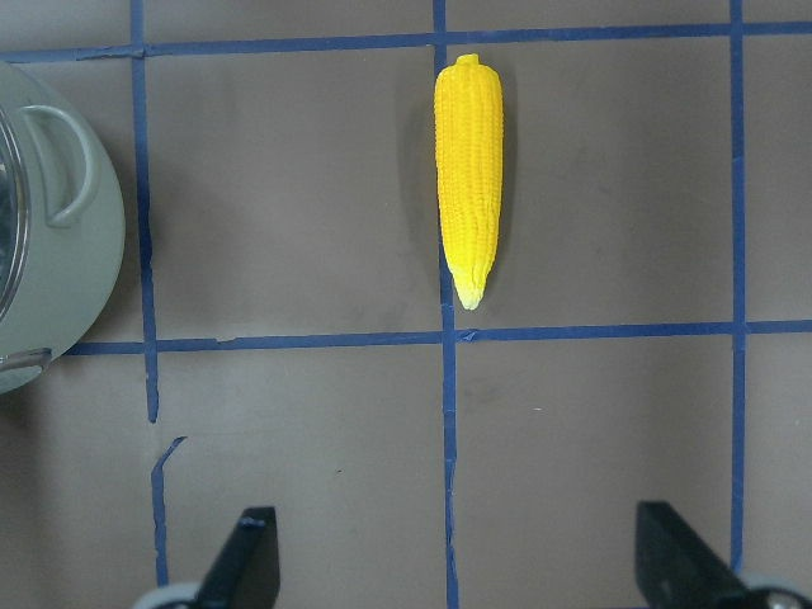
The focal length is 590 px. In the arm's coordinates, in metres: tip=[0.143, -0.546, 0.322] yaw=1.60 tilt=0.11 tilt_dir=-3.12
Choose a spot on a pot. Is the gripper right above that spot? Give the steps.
Pot: pixel (60, 193)
Spot straight below the gripper: (427, 380)
Error right in the picture ~ -0.227 m
Error up in the picture ~ 0.136 m
Picture right, in the arm's axes = (cos(yaw), sin(yaw)) = (cos(1.60), sin(1.60)) = (-0.029, 1.000)
Picture up, in the arm's axes = (-sin(yaw), cos(yaw)) = (-1.000, -0.029)
Move = error right * picture right + error up * picture up = -0.227 * (-0.029, 1.000) + 0.136 * (-1.000, -0.029) = (-0.129, -0.231) m
Goal = tip + move = (0.143, -0.546) + (-0.129, -0.231) = (0.014, -0.777) m
Length of the move = sqrt((-0.129)**2 + (-0.231)**2) = 0.265 m
Lined up (within 0.02 m)? 0.265 >= 0.02, so no
